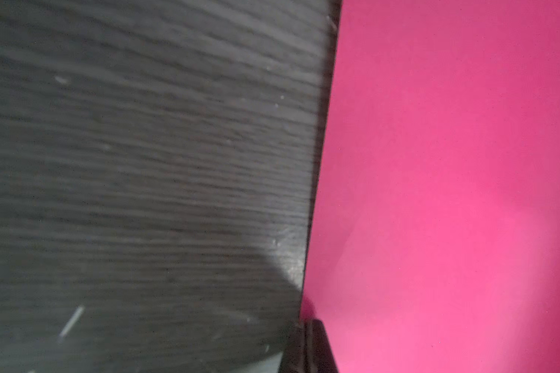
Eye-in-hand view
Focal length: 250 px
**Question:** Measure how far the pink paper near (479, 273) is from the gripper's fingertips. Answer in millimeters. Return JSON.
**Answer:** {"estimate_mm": 83}

